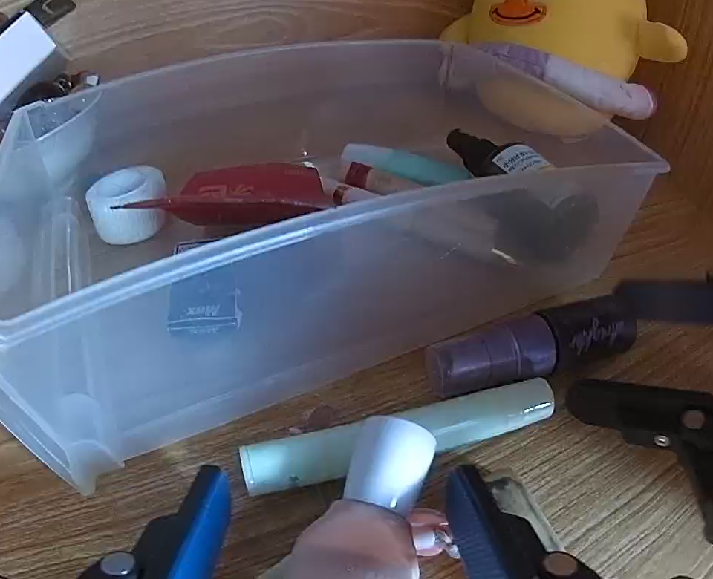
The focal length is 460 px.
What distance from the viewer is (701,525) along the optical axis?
0.121 meters

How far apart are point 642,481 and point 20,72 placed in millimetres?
357

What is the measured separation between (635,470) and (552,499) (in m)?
0.041

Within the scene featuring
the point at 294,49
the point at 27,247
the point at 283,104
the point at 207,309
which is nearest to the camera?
the point at 207,309

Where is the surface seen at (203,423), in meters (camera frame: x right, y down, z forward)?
(-0.050, 0.043, 0.137)

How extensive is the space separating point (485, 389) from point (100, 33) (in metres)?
0.329

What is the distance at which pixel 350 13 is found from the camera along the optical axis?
32.7 centimetres

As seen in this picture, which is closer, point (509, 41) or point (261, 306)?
point (261, 306)

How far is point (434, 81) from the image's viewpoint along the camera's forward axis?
0.886ft

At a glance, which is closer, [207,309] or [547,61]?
[207,309]

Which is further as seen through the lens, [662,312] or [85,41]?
[85,41]

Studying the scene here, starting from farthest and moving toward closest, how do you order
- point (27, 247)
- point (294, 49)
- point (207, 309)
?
point (294, 49) → point (27, 247) → point (207, 309)

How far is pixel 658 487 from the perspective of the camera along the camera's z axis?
0.438ft

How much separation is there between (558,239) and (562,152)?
81mm

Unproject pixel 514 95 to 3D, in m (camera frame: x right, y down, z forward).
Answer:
(0.089, -0.113, 0.234)

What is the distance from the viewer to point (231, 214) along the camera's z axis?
16.0cm

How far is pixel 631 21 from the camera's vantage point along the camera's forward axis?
0.782 ft

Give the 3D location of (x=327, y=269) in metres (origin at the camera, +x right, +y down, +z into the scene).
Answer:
(-0.007, -0.005, 0.113)

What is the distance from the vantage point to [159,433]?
0.127 metres

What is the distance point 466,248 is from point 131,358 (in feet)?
0.327

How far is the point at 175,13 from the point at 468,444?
32.8 centimetres

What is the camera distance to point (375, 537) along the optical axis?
9.3 centimetres

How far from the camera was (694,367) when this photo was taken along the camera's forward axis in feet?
0.585
